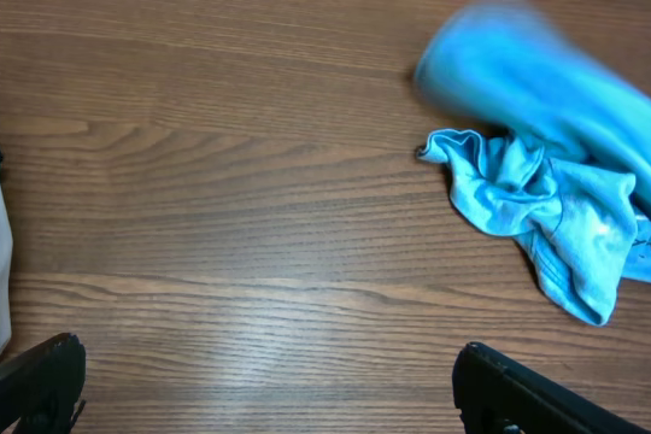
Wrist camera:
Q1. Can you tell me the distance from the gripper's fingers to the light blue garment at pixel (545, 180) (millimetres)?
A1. 336 mm.

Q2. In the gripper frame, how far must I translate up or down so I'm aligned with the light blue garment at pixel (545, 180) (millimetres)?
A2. Down: 44 mm.

